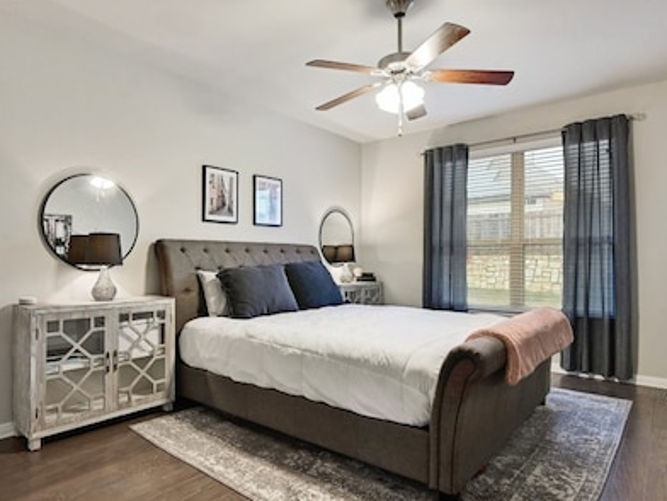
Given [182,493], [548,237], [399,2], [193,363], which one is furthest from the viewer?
[548,237]

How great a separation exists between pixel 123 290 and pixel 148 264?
299 mm

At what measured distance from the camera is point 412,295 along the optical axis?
5626 mm

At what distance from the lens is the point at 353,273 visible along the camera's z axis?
559 cm

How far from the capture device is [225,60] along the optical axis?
139 inches

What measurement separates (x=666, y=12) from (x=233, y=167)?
11.0ft

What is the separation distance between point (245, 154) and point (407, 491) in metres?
3.30

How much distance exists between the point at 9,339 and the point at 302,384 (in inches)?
76.3

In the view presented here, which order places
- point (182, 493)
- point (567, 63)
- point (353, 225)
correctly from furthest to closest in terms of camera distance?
1. point (353, 225)
2. point (567, 63)
3. point (182, 493)

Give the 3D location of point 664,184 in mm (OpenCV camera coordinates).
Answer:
(2870, -571, 4265)

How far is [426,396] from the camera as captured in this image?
2.09 metres

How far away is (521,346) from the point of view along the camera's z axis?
7.74 ft

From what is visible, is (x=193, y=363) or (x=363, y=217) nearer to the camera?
(x=193, y=363)

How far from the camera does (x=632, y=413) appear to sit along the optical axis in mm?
3493

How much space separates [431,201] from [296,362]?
10.9 ft

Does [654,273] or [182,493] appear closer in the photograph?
[182,493]

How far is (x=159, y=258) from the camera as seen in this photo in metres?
3.55

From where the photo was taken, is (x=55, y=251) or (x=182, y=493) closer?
(x=182, y=493)

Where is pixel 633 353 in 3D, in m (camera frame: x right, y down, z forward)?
(2.68, 0.94, 4.34)

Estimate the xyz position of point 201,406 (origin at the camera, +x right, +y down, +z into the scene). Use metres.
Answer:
(-1.02, 1.19, 3.32)

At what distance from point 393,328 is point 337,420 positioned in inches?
30.3

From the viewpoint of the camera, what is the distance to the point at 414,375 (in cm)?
214

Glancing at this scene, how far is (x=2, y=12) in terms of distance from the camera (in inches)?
107
